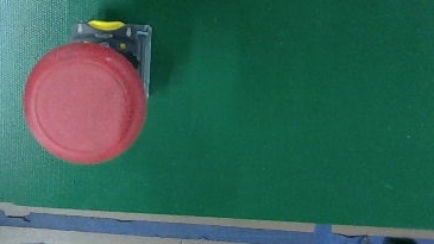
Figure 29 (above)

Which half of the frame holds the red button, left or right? left
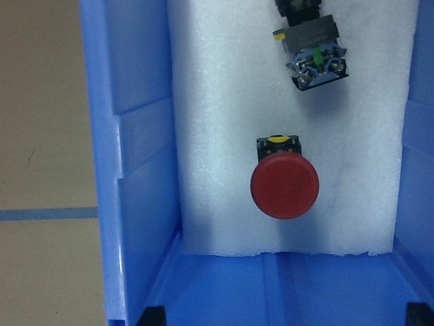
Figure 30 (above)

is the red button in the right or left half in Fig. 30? right
